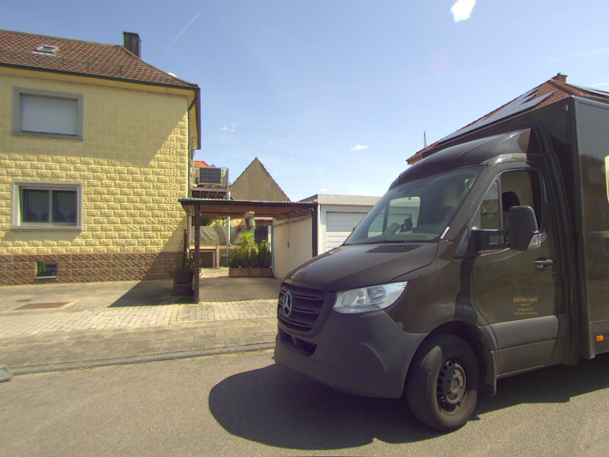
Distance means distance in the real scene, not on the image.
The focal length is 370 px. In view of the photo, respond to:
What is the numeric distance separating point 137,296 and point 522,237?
8.93m

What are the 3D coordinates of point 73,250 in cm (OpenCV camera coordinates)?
(-757, 70, 1287)

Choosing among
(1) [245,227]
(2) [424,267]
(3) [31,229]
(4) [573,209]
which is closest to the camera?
(2) [424,267]

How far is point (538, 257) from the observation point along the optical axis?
3.28 meters

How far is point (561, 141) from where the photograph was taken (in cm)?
364

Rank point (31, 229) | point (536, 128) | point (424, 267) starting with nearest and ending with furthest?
1. point (424, 267)
2. point (536, 128)
3. point (31, 229)

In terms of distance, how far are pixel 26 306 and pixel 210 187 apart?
11.5 meters

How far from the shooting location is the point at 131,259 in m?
13.3

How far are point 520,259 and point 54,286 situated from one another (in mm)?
12455

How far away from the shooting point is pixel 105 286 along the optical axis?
36.9 feet

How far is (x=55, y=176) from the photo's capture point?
12774 mm

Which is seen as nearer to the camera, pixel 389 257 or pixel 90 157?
pixel 389 257

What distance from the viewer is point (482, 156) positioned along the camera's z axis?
355 cm

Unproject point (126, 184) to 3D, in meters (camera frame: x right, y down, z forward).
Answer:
(-6.09, -1.44, 13.37)

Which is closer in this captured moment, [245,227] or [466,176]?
[466,176]

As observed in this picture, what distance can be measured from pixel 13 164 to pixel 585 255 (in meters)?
15.1

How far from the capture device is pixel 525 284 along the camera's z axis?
3.20 m

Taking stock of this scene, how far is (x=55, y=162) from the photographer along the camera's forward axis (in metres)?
12.8

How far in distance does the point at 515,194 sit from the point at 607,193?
2.73 ft

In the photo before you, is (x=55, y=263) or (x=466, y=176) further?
(x=55, y=263)

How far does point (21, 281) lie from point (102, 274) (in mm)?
2220

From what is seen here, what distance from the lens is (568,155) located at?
3580 millimetres

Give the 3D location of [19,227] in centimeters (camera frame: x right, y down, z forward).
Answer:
(-899, -3, 1250)
